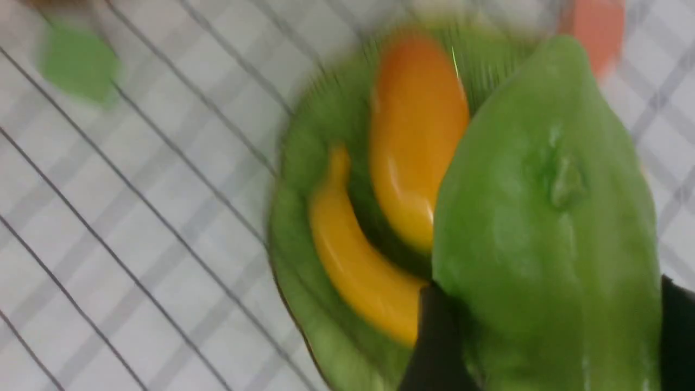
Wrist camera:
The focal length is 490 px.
[request] More than 100 mm between the camera and pixel x=496, y=73? Write 1 for yes and 0 for no.
[reply] 1
[request] Tell me if pixel x=247, y=290 is nearer to the camera than 200 mm. Write 1 for yes and 0 for no.
[reply] 0
[request] How far does pixel x=422, y=279 sit from pixel x=247, y=290?
[reply] 120 mm
[request] Please report the distance between the lens and pixel x=420, y=214.
[reply] 296 mm
